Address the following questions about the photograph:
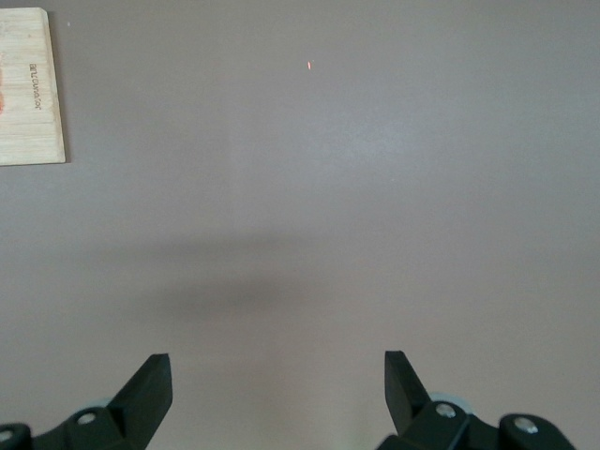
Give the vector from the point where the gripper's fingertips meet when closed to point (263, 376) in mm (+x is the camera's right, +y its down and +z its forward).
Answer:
(-57, 205, 476)

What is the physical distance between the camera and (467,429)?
0.10m

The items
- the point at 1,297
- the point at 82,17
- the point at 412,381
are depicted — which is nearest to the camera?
the point at 412,381

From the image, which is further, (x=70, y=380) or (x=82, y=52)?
(x=70, y=380)

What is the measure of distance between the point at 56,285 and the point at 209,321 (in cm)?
27.3

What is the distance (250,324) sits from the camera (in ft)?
2.06

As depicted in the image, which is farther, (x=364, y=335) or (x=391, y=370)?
(x=364, y=335)

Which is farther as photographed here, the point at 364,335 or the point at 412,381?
the point at 364,335

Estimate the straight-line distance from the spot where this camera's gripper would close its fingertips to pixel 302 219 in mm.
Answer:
451

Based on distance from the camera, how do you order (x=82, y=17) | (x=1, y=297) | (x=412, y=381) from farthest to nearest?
(x=1, y=297)
(x=82, y=17)
(x=412, y=381)

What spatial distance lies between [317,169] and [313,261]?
0.15m

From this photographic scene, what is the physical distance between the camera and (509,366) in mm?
632

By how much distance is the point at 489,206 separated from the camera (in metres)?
0.60

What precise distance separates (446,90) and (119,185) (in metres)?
0.56

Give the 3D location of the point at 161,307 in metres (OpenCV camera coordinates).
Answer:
(-0.244, 0.142, 0.628)

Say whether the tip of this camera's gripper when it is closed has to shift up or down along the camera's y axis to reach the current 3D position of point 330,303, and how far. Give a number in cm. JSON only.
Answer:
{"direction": "down", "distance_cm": 7.2}

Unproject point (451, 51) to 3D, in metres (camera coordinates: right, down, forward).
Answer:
(0.239, -0.282, 0.578)

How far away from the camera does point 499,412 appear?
64.2 cm

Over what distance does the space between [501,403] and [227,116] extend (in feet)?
2.26

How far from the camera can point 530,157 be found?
0.59 metres

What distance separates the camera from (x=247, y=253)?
61.6 centimetres

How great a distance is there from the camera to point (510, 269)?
0.61 meters

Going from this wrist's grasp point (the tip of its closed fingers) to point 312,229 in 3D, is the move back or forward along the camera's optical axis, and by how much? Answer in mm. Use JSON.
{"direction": "forward", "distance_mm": 447}

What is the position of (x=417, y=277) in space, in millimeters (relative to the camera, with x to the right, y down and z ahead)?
(196, 86, 617)

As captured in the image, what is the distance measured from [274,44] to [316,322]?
467mm

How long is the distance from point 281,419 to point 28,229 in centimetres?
55.2

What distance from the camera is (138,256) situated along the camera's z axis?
61.9 cm
